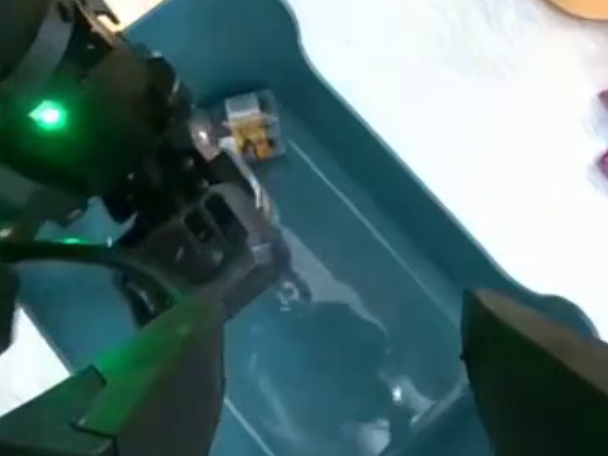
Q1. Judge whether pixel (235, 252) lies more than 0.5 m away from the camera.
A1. no

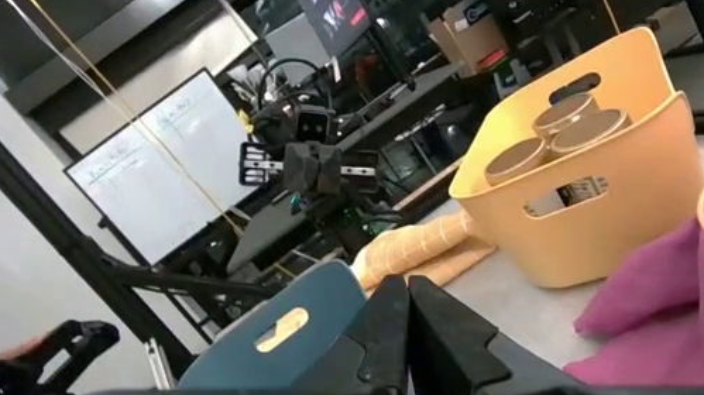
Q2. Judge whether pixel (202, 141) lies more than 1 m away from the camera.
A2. yes

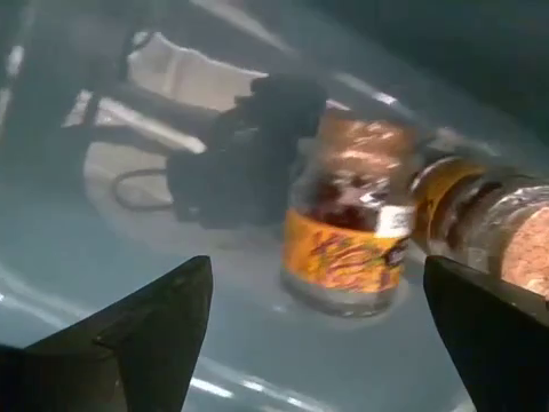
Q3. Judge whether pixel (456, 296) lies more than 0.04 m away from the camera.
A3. yes

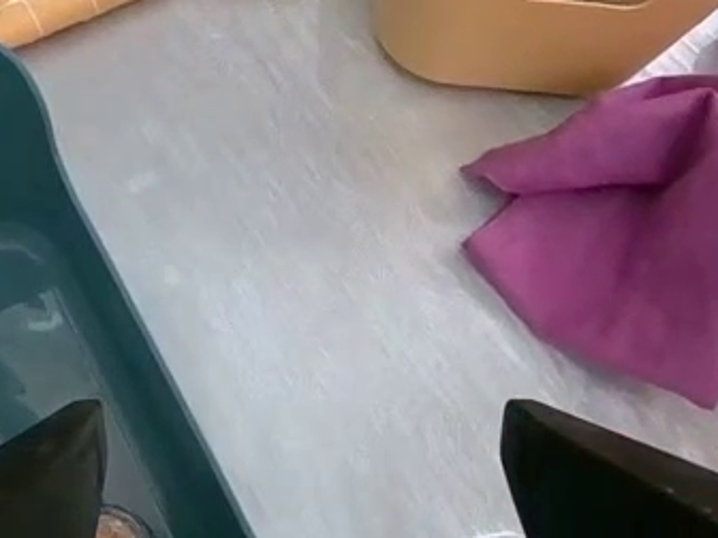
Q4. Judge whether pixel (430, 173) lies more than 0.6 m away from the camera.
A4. no

